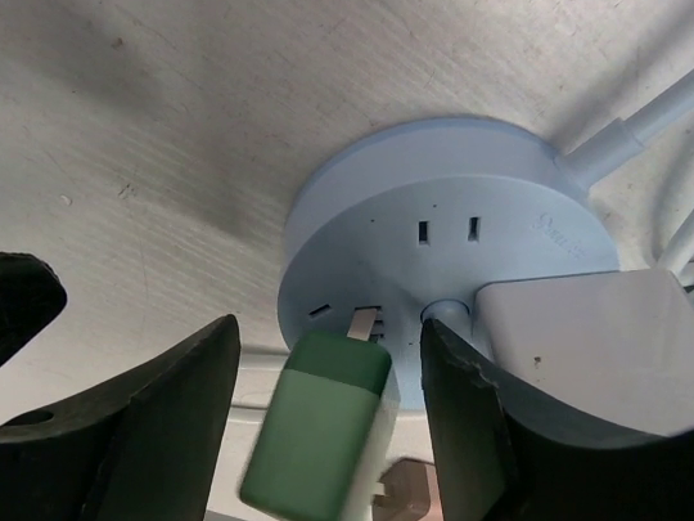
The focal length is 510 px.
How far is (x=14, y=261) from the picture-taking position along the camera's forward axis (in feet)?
0.311

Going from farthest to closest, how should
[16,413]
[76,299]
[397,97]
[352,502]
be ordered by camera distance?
[16,413] > [76,299] > [397,97] > [352,502]

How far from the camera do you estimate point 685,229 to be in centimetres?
14.5

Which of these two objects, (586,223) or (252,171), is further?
(252,171)

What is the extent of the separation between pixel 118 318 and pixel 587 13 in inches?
7.16

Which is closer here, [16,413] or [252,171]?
[252,171]

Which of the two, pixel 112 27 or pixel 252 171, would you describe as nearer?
pixel 112 27

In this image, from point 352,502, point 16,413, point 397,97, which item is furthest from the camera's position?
point 16,413

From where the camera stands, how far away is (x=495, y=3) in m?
0.119

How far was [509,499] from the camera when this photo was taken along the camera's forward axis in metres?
0.070

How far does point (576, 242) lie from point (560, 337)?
0.025m

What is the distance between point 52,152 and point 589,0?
0.486 feet

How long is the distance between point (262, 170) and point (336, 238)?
37 mm

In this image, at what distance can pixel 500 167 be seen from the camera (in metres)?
0.121

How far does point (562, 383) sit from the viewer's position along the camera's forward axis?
0.373 ft

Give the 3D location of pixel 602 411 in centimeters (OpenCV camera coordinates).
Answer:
(5.6, 3.3, 10.9)

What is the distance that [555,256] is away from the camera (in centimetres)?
13.3

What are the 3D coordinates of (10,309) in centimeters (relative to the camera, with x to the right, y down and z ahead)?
(-6.4, 0.9, 9.6)

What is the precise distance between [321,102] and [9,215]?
108 mm

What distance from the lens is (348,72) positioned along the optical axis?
0.428 feet

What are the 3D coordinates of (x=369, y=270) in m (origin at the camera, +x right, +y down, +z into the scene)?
(0.006, 0.003, 0.136)

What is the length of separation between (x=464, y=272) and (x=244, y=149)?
0.233ft

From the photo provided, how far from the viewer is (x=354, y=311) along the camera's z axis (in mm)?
146
